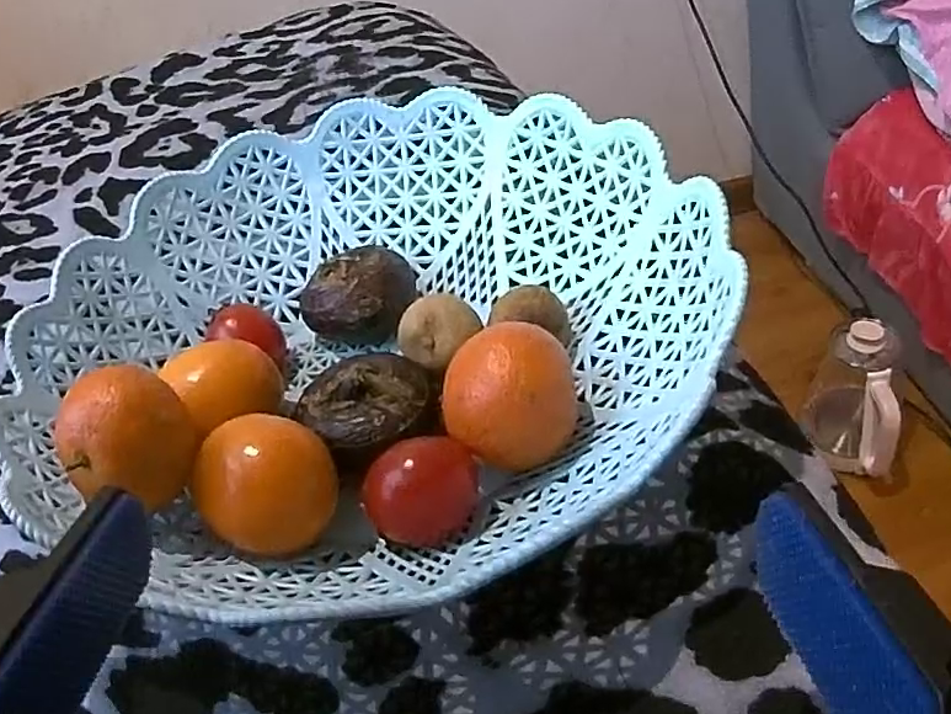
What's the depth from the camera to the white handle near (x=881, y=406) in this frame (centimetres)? 86.8cm
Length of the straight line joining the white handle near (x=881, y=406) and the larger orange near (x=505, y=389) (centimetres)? 89.2cm
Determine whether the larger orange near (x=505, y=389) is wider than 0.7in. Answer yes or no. yes
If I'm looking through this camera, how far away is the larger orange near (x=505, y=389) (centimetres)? 18.6cm
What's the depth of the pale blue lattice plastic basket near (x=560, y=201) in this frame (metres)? 0.259m
